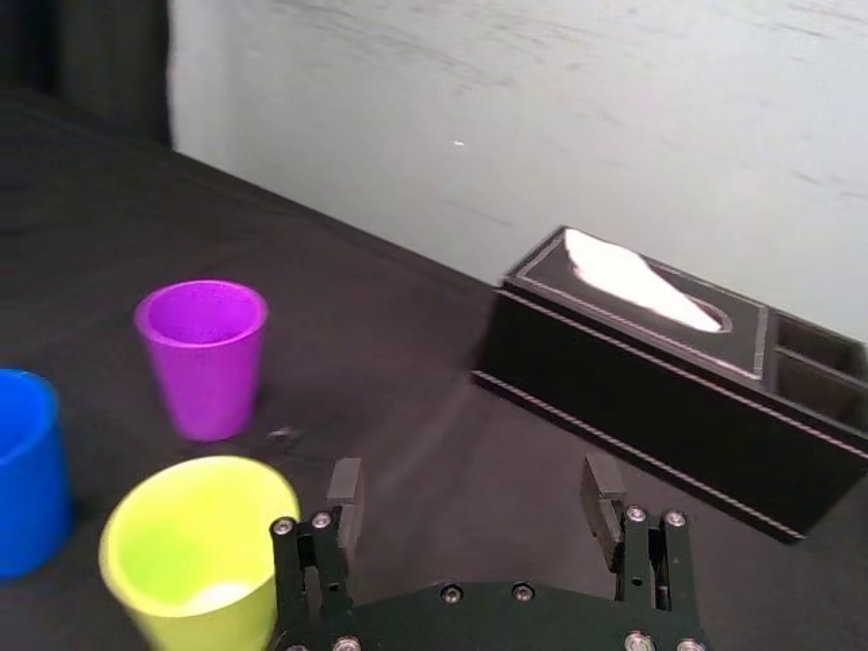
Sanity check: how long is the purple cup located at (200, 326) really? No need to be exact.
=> 10 centimeters.
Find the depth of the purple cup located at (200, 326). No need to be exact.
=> 33 centimeters.
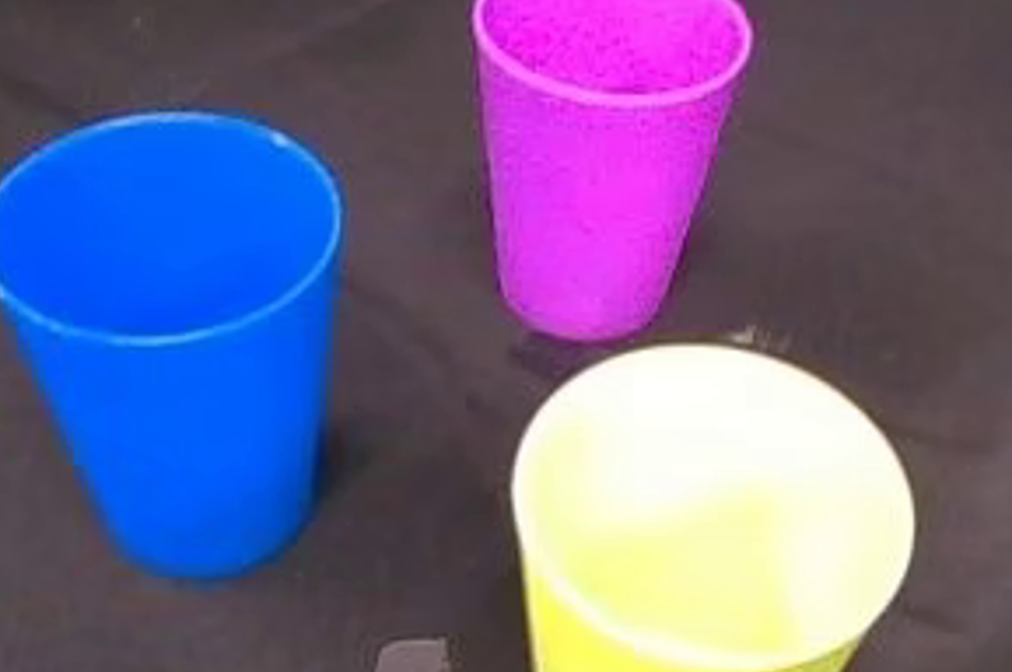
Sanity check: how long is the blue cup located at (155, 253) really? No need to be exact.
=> 9 centimeters.
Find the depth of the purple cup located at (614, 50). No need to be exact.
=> 35 centimeters.
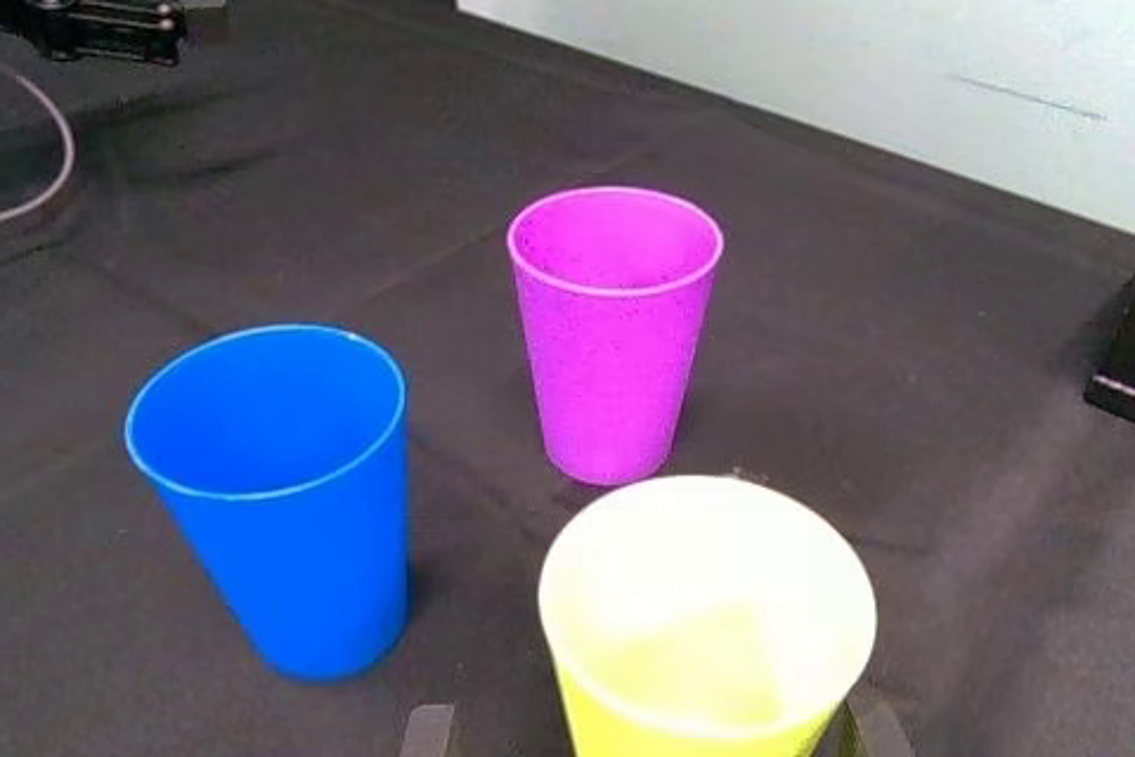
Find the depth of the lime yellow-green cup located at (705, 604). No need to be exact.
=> 21 centimeters.
